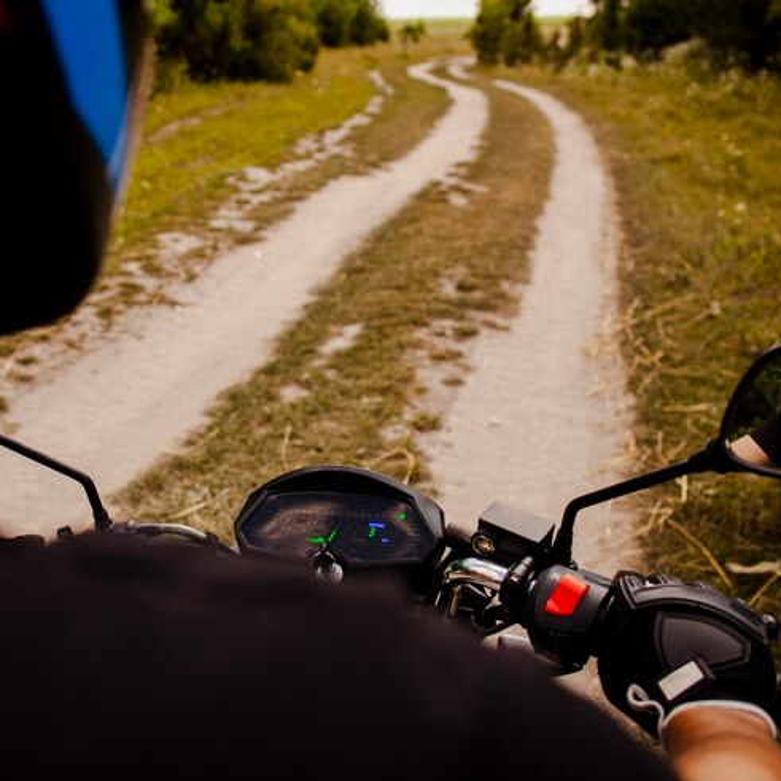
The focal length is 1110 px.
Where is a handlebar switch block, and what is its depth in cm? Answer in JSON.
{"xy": [563, 613], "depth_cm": 72.7}
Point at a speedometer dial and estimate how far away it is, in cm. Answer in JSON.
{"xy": [341, 519], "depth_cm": 81.3}
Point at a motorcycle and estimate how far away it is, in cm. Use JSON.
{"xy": [511, 543], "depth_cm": 79.7}
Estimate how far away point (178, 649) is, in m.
0.36
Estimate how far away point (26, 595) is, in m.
0.36
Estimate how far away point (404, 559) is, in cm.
78.6
